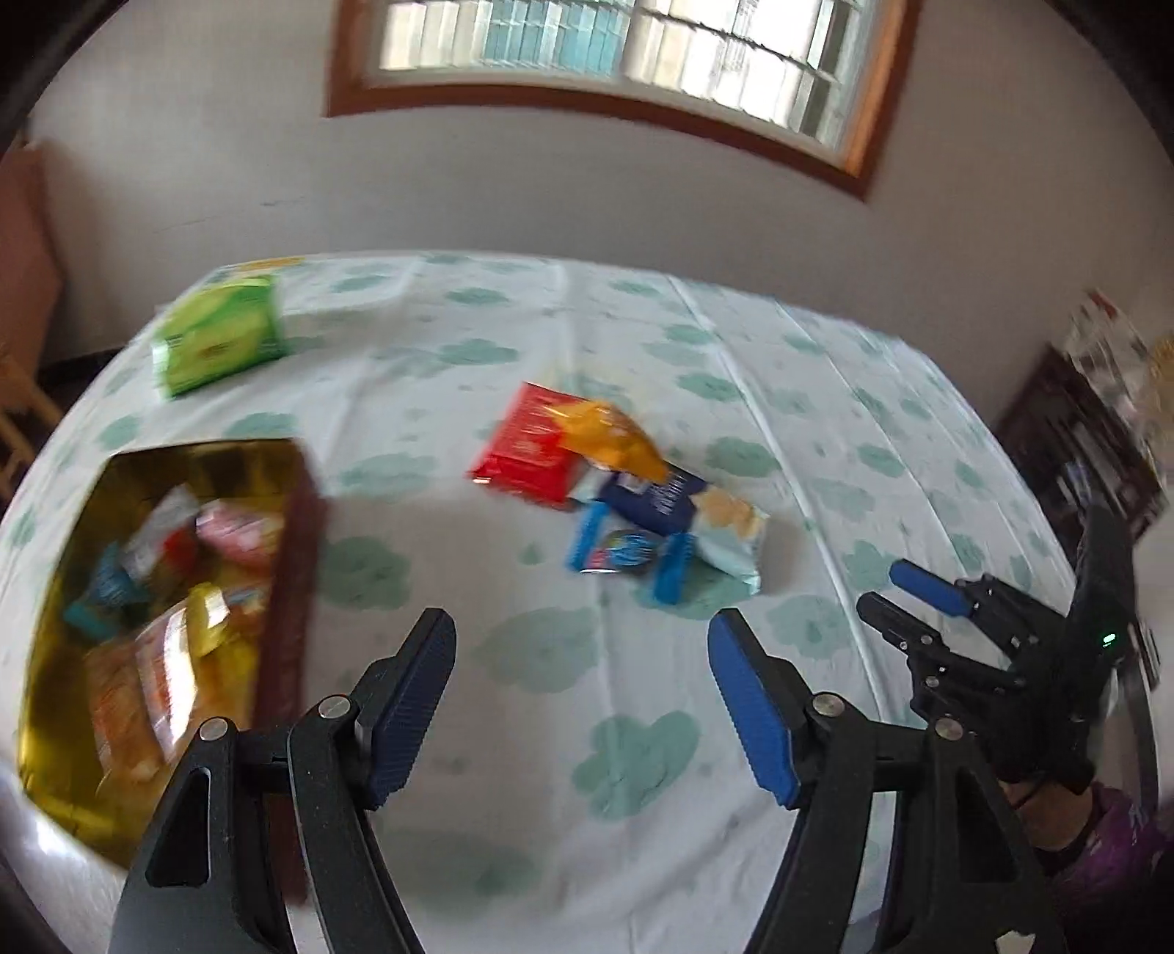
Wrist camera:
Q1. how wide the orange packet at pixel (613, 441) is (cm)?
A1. roughly 4 centimetres

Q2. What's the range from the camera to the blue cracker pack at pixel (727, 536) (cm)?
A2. roughly 26 centimetres

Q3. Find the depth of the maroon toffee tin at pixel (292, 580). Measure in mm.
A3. roughly 181 millimetres

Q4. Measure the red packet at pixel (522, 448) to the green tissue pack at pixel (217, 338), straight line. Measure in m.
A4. roughly 0.30 metres

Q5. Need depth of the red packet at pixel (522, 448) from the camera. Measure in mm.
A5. roughly 286 millimetres

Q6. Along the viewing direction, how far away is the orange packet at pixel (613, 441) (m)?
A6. roughly 0.27 metres

